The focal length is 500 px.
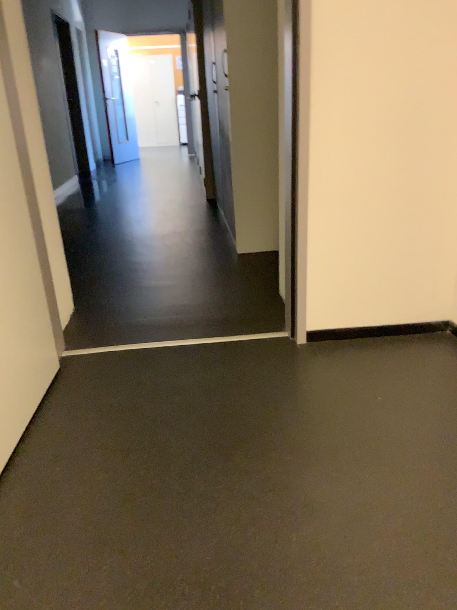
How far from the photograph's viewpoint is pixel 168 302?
2404mm

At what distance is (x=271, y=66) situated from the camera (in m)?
2.84

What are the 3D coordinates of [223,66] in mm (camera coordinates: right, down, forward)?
(-21, -1280, 2793)

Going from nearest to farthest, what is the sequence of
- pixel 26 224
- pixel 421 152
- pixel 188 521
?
pixel 188 521
pixel 26 224
pixel 421 152

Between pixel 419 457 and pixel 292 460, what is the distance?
1.06 feet

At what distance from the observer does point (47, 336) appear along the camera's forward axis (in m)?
1.78

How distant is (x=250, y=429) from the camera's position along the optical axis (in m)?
1.45

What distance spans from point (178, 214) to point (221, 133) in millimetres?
1299

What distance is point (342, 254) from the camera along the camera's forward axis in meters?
1.85

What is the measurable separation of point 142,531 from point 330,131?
133cm

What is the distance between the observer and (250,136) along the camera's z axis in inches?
116

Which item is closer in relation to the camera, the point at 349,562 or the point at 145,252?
the point at 349,562

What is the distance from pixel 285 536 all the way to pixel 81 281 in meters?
2.02

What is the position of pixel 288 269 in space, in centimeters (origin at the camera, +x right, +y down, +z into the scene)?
(26, -12, 214)

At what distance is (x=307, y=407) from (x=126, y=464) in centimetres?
56

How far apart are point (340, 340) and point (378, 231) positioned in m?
0.44

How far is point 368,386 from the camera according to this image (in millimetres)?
1635

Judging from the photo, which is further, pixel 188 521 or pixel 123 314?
pixel 123 314

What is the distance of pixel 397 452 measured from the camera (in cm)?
132

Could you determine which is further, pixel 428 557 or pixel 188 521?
pixel 188 521

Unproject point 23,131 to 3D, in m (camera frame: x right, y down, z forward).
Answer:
(-0.65, -0.54, 1.62)

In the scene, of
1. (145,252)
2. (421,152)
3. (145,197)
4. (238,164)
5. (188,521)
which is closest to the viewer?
(188,521)

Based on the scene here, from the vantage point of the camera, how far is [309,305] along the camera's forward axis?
1.91 metres
